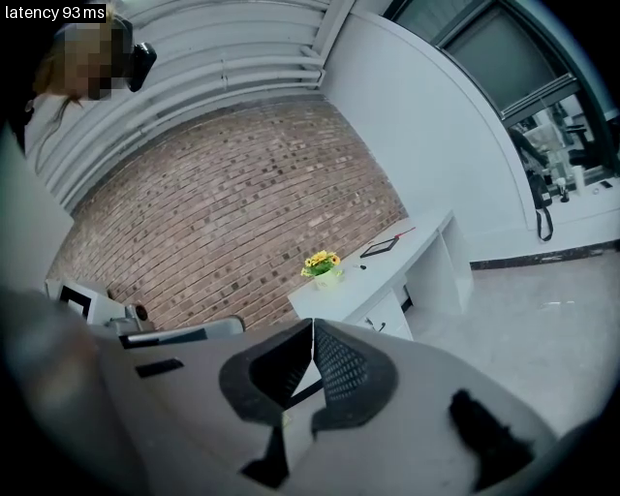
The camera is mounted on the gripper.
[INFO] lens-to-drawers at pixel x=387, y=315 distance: 51.5 cm
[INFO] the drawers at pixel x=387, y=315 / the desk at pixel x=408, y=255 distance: 25.3 cm
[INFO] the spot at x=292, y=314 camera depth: 93.3 cm
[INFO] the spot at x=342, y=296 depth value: 52.1 cm
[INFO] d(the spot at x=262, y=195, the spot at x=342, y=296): 86.5 cm
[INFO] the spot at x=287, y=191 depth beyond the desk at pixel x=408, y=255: 51.6 cm
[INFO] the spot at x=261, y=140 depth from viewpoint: 103.0 cm
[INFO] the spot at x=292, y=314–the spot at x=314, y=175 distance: 107.0 cm
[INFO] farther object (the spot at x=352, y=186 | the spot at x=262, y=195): the spot at x=352, y=186
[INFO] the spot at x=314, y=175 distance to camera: 112.4 cm
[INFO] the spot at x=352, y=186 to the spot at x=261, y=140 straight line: 88.1 cm
